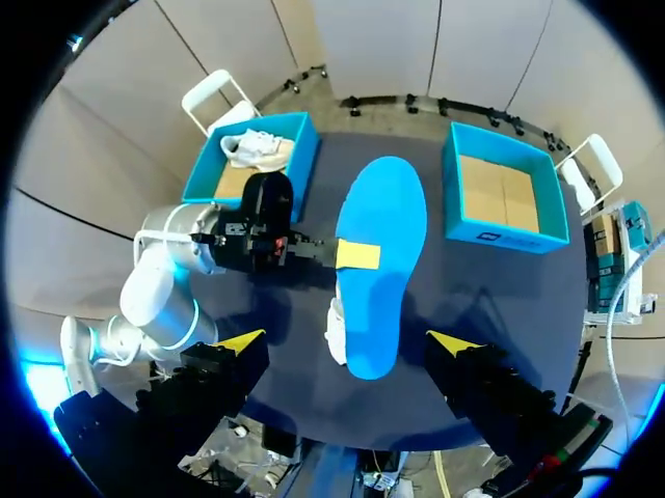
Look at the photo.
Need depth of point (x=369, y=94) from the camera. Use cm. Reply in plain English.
The z-distance from the camera to point (x=369, y=94) is 148.4 centimeters.

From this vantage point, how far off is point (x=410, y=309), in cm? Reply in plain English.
The camera depth at point (x=410, y=309) is 52.5 centimeters.

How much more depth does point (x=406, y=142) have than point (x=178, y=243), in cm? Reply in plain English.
Relative to the camera, point (x=406, y=142) is deeper than point (x=178, y=243) by 40.9 centimeters.

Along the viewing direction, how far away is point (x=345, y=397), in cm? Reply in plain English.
Point (x=345, y=397) sits 49.6 centimeters from the camera.

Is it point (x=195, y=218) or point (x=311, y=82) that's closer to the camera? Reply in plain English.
In the depth comparison of point (x=195, y=218) and point (x=311, y=82), the closer one is point (x=195, y=218).

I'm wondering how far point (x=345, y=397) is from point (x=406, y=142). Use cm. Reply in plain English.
The direct distance between point (x=406, y=142) and point (x=345, y=397) works out to 78.1 centimeters.

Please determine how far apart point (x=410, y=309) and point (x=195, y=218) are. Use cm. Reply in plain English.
Going straight from point (x=410, y=309) to point (x=195, y=218) covers 49.6 centimeters.

